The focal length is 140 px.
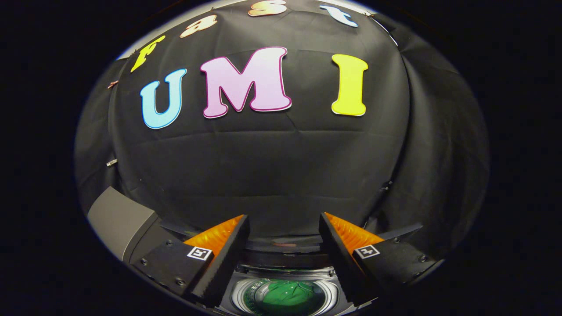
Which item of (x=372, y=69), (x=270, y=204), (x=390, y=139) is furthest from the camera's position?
(x=270, y=204)

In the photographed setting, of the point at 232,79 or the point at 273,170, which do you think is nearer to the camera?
the point at 232,79

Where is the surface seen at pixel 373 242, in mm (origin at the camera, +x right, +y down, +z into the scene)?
(69, 74, 74)

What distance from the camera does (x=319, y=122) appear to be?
492mm

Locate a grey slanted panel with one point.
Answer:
(118,219)

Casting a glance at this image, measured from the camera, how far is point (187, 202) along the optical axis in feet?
2.265

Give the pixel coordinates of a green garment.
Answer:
(287,296)

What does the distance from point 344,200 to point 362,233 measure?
2.075 feet

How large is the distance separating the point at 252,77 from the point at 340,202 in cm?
75.6

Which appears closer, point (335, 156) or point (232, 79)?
point (232, 79)

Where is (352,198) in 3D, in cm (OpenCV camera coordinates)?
(35.2, 22.5, 65.1)

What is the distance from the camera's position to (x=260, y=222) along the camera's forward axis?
0.737 metres

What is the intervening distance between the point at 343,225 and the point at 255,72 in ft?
1.797

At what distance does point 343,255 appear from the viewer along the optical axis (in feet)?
0.222

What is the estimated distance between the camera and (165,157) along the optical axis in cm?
56.0

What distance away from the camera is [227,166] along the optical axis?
0.580 meters

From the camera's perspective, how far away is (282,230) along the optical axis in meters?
0.771

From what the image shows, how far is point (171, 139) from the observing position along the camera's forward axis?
51.8 centimetres

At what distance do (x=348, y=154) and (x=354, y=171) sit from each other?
107mm
